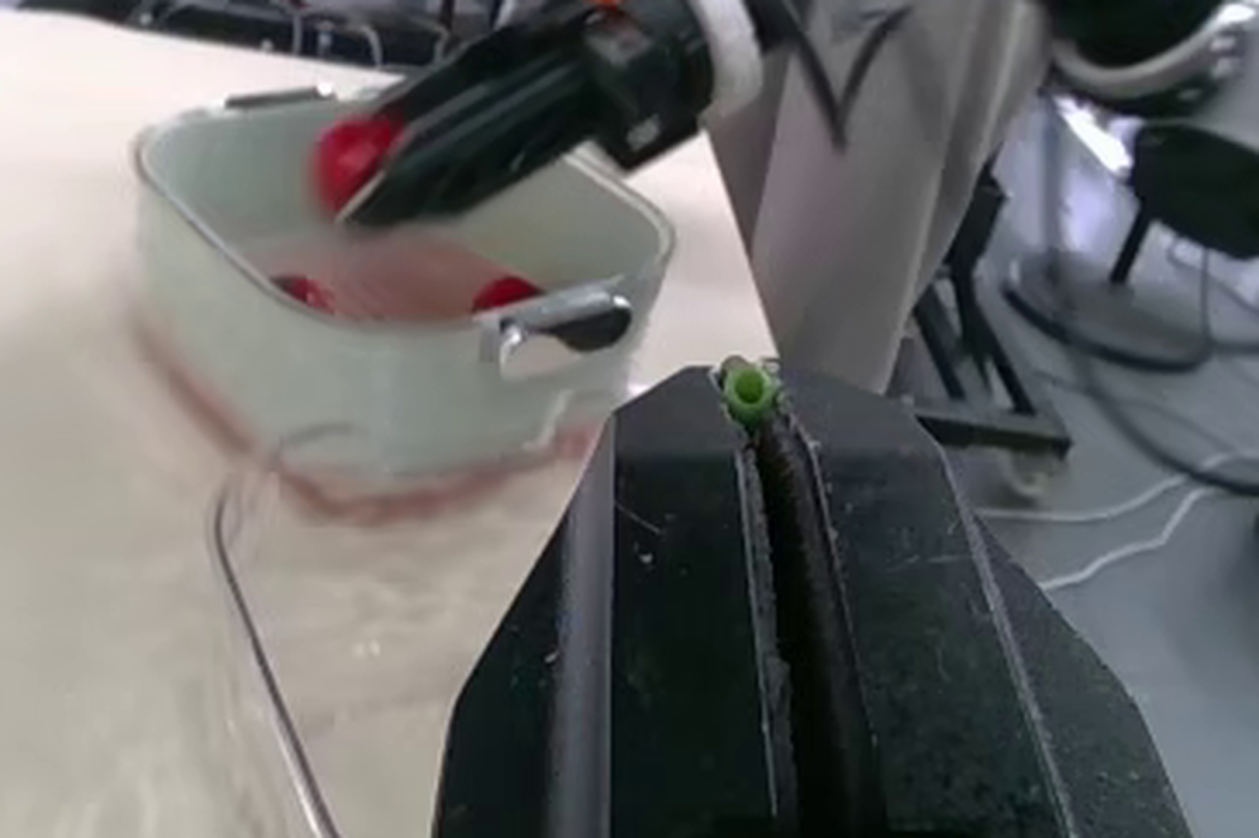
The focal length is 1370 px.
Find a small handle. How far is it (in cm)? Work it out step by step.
Position in the image: (553, 332)
Edge pixels: (489, 356), (633, 308)
Size in the image = √((633 - 489)² + (356 - 308)²) = 152 px
Physical size ≈ 4.5 cm
Depth = focal length × physical size / size in the image = 1370 × 4.5 / 152 = 40.6 cm
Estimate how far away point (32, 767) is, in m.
0.31
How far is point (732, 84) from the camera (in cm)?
37.4
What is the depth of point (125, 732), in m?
0.33
